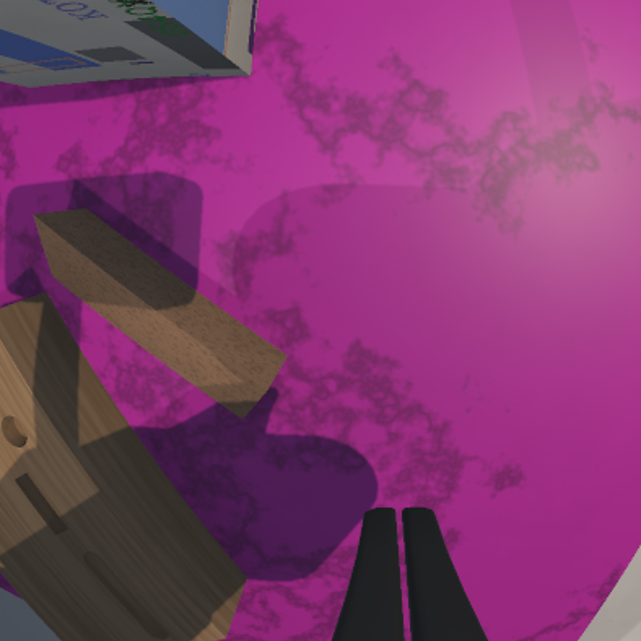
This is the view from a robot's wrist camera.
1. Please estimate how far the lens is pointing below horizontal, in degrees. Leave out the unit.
74
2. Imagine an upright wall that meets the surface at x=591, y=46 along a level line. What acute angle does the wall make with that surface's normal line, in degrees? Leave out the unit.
0
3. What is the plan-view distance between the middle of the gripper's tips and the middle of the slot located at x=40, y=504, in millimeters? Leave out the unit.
170
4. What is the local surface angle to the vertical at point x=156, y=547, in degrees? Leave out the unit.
1
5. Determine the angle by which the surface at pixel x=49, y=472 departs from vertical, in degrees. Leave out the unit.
90
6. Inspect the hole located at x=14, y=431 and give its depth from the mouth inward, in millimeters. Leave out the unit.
10
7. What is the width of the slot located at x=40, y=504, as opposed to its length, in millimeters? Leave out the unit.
11
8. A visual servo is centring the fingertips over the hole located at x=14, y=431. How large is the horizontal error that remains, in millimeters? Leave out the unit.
164
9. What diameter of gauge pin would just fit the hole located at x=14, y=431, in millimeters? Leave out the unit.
15
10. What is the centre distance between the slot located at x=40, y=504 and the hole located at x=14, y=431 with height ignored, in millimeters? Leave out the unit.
37
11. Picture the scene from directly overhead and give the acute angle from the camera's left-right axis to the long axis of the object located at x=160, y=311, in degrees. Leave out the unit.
35
